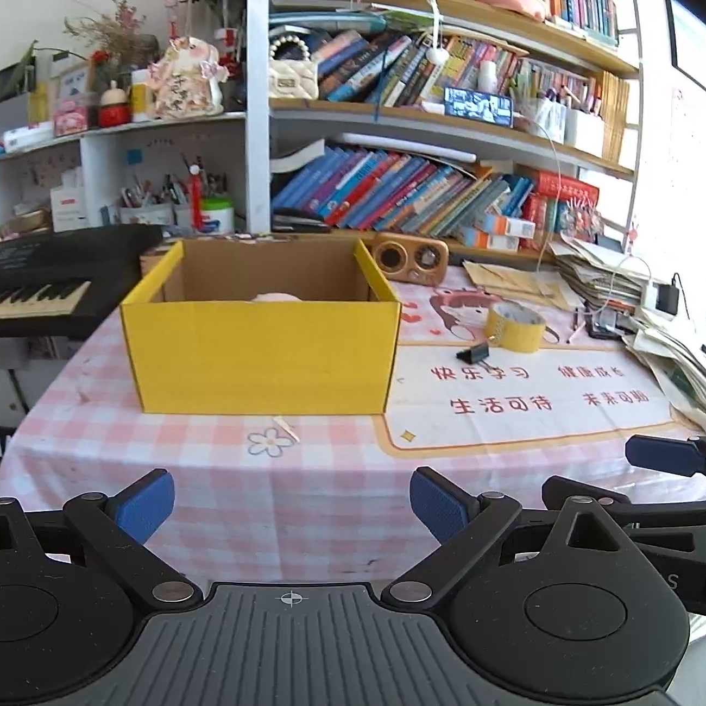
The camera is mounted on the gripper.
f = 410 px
To move the keyboard at (58, 283) to the centre of the picture, should it be slid right or left?
Answer:
Right
Suppose two grippers wait at opposite side edges of the image. Which one, right or left, has the shorter reach to the yellow cardboard box at (209, 349)?
Answer:
Left
